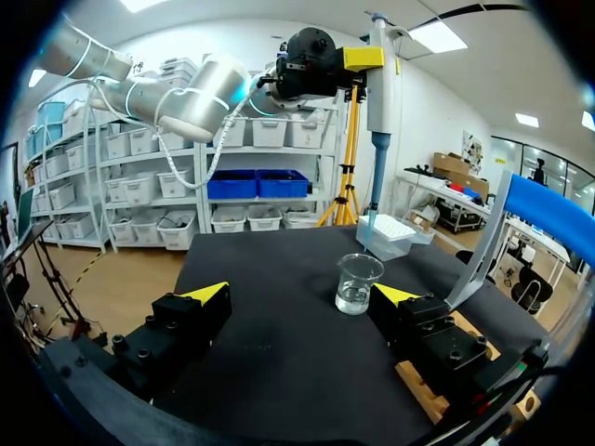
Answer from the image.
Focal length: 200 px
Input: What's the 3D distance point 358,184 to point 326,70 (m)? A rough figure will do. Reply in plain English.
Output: Point 326,70 lies at a distance from point 358,184 of about 2.4 metres.
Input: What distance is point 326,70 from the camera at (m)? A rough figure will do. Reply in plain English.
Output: Point 326,70 appears at a camera distance of 0.2 metres.
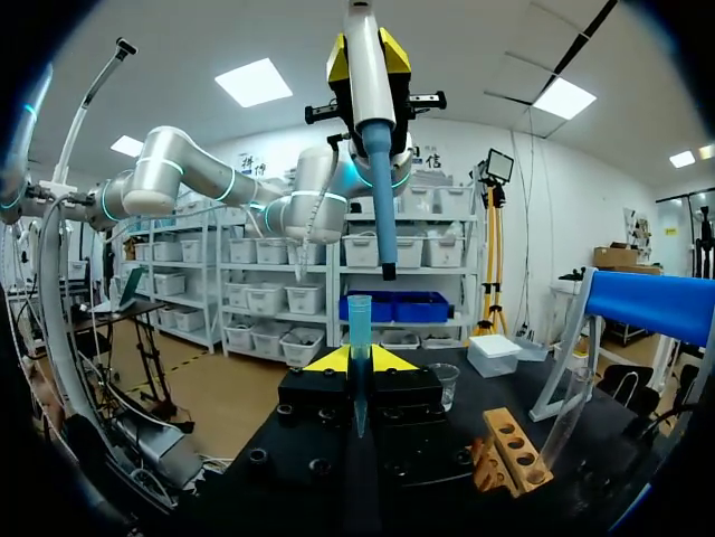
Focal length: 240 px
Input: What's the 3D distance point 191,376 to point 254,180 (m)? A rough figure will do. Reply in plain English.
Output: Point 254,180 lies at a distance from point 191,376 of about 1.9 metres.
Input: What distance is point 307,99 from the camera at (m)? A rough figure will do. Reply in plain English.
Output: Point 307,99 appears at a camera distance of 2.0 metres.
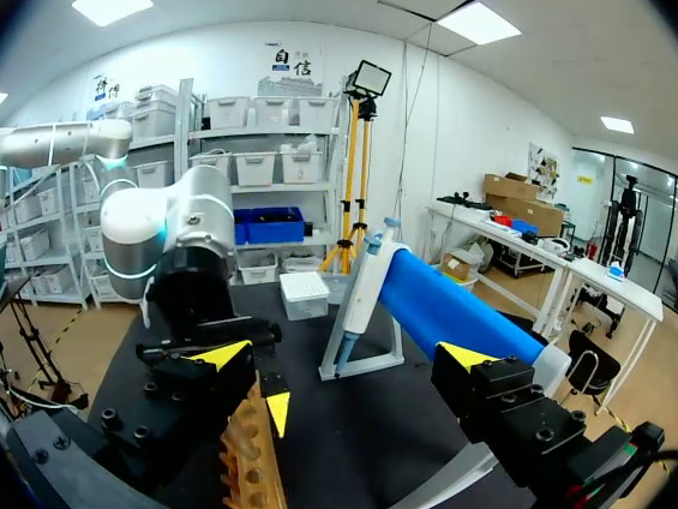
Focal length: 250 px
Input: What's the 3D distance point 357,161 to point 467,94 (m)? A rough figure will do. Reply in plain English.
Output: Point 467,94 lies at a distance from point 357,161 of about 1.8 metres.
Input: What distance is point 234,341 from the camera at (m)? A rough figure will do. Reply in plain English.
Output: Point 234,341 appears at a camera distance of 0.2 metres.
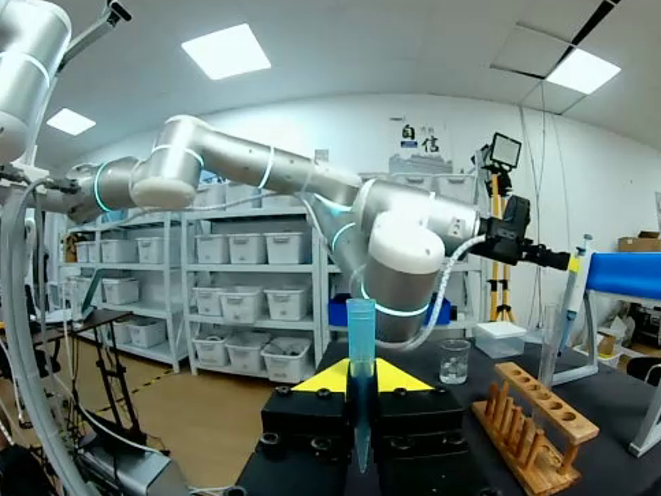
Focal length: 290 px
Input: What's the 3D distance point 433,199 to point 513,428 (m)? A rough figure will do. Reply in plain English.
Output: Point 513,428 lies at a distance from point 433,199 of about 0.4 metres.
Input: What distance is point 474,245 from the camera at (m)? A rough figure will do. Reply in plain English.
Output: Point 474,245 appears at a camera distance of 0.4 metres.
